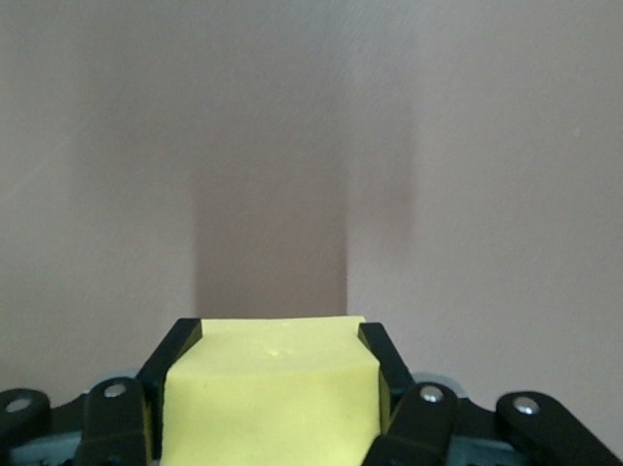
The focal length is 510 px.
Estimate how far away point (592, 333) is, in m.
0.22
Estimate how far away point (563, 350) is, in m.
0.22
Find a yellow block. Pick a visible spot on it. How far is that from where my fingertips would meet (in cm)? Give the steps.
Where the fingertips would meet: at (280, 364), depth ≈ 16.4 cm
Yellow block: at (272, 398), depth ≈ 12.4 cm
Forward = object depth - fingertip depth = 12.4 - 16.4 = -4.0 cm
Right of the fingertips ≈ 0.1 cm
Down from the fingertips ≈ -0.7 cm
Distance = √(forward² + right² + down²) = √((-4.0)² + 0.1² + (-0.7)²) = 4.1 cm
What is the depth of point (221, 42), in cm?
22.0
